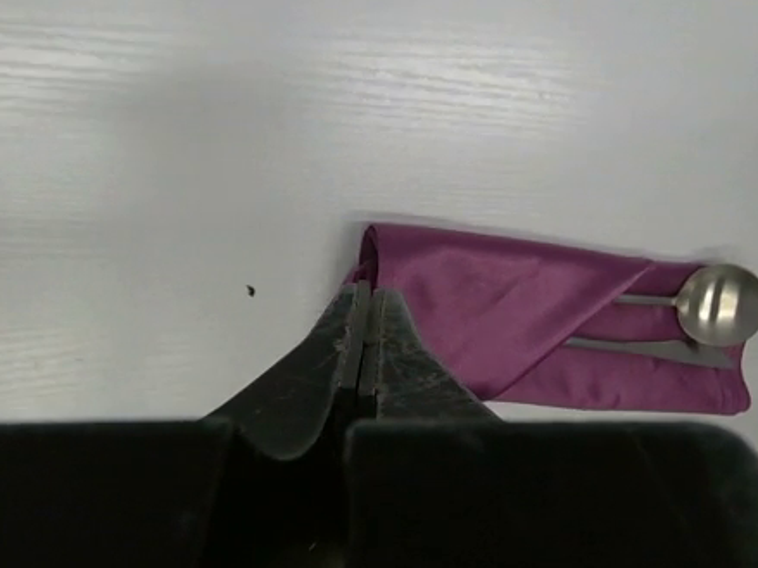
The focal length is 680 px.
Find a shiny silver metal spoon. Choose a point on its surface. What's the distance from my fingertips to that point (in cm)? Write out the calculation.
Where the fingertips would meet: pixel (372, 299), depth ≈ 14.9 cm
Shiny silver metal spoon: pixel (722, 302), depth ≈ 38.0 cm
Ahead = object depth - fingertip depth = 38.0 - 14.9 = 23.1 cm
Right of the fingertips ≈ 18.9 cm
Down from the fingertips ≈ 2.8 cm
Distance = √(ahead² + right² + down²) = √(23.1² + 18.9² + 2.8²) = 30.0 cm
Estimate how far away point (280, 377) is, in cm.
9.4
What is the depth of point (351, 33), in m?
0.31
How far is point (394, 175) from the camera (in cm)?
32.6
